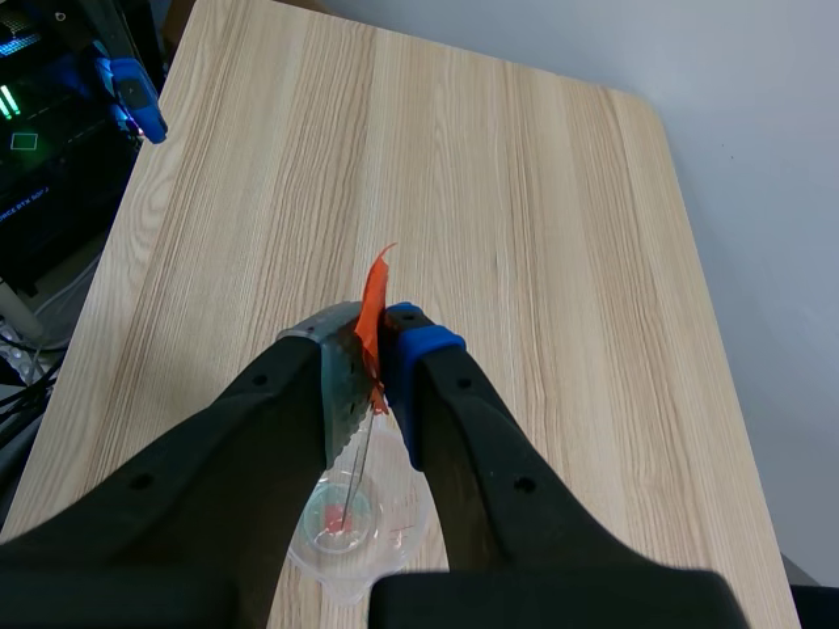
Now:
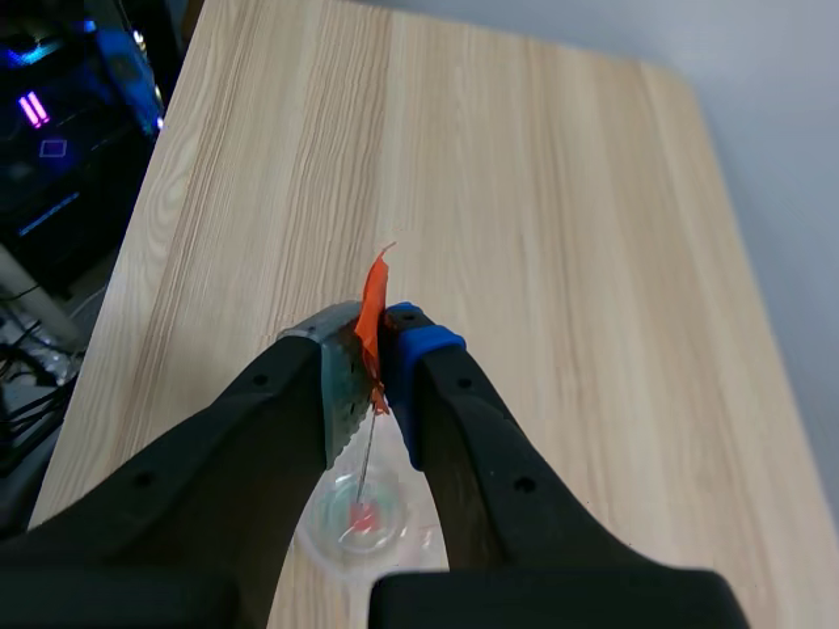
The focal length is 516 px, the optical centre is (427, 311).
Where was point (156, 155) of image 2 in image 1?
[142, 158]
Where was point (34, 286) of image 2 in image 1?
[1, 282]
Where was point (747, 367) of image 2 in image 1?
[701, 383]
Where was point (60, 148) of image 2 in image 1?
[32, 142]
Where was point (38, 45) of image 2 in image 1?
[14, 37]
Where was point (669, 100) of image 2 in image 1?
[636, 128]
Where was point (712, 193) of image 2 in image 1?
[673, 218]
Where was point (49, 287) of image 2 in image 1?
[13, 283]
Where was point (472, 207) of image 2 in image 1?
[449, 223]
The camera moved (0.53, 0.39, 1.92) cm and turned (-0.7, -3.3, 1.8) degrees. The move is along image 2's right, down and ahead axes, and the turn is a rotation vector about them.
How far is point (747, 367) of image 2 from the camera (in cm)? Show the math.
In image 1: (701, 383)
Lens distortion: small
Corrected for the turn = (701, 383) rotated by (0.7, 3.3, -1.8) degrees = (742, 369)
Parallax in x = 742 - 747 = -5 px, too small to triangulate
Depth ≈ 47.6 cm
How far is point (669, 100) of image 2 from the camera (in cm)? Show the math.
In image 1: (636, 128)
Lens distortion: small
Corrected for the turn = (636, 128) rotated by (0.7, 3.3, -1.8) degrees = (666, 109)
Parallax in y = 109 - 100 = 9 px, too small to triangulate
Depth ≈ 63.3 cm
